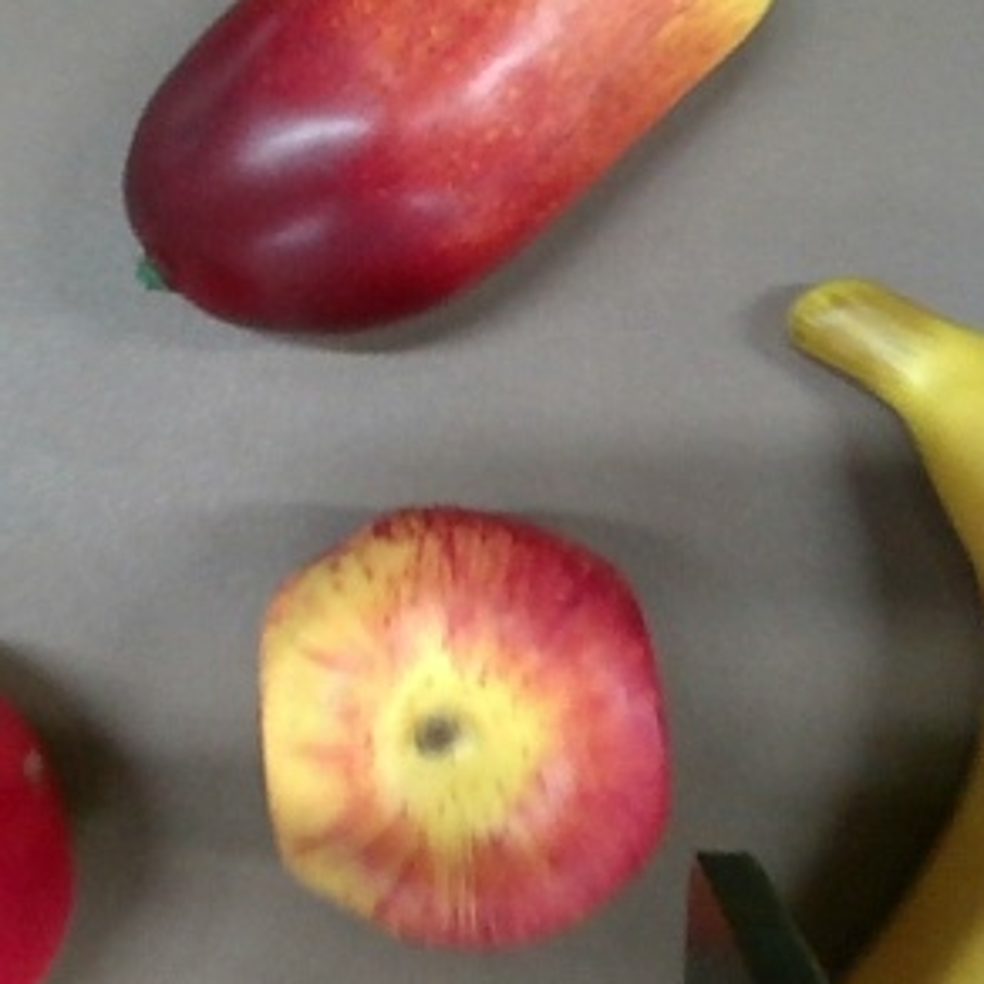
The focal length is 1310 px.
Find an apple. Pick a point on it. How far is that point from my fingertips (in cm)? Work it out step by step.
Where the fingertips would meet: at (302, 926), depth ≈ 16.4 cm
Apple: at (466, 780), depth ≈ 19.6 cm
Ahead = object depth - fingertip depth = 19.6 - 16.4 = 3.2 cm
Right of the fingertips ≈ 2.3 cm
Down from the fingertips ≈ -1.0 cm
Total distance = √(ahead² + right² + down²) = √(3.2² + 2.3² + (-1.0)²) = 4.1 cm
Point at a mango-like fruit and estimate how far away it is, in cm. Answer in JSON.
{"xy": [476, 38], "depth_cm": 20.4}
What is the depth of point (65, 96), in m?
0.265
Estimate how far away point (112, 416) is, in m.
0.262
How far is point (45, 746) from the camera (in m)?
0.261
